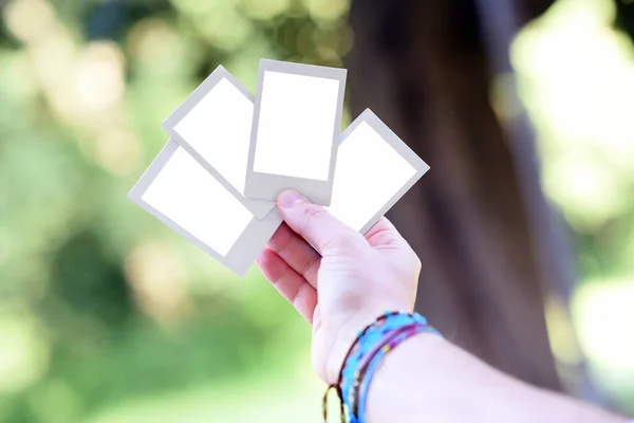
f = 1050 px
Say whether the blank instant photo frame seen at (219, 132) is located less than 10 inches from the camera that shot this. no
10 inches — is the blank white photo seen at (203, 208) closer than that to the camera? no
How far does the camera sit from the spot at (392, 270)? 23.1 inches
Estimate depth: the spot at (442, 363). 20.3 inches
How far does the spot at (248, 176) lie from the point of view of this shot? 24.2 inches
